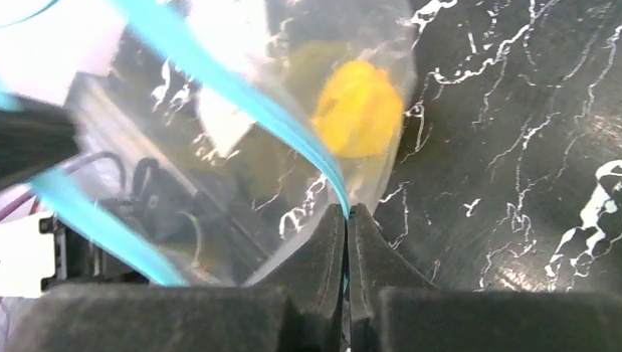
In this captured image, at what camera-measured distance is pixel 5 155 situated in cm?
14.9

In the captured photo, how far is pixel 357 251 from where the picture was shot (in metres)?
0.100

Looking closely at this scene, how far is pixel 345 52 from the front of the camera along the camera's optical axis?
15.46 inches

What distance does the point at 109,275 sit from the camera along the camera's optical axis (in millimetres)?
373

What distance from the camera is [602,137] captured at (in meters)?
0.273

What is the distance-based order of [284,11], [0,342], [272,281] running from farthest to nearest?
[0,342]
[284,11]
[272,281]

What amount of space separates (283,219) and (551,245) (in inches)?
9.43

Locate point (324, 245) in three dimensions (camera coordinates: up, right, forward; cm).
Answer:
(-1.7, 0.3, 10.5)

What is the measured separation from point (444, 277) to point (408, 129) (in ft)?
0.399

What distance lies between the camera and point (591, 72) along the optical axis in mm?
278

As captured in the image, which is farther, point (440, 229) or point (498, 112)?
point (440, 229)

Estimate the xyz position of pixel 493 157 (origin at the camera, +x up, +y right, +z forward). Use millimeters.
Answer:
(14, 137, 314)

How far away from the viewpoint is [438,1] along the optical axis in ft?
1.126

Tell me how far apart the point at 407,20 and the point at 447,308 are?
363 millimetres

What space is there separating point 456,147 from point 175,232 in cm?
30.5

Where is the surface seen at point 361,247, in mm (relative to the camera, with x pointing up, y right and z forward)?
(-17, 12, 103)

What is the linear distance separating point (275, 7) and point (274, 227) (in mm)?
222

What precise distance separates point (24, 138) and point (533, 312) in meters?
0.162

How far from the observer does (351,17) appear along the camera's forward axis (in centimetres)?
39.2

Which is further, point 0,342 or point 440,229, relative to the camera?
point 0,342

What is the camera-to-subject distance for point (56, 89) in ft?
1.950

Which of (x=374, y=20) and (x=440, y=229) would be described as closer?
(x=440, y=229)

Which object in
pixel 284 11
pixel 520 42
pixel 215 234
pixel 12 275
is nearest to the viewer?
pixel 520 42
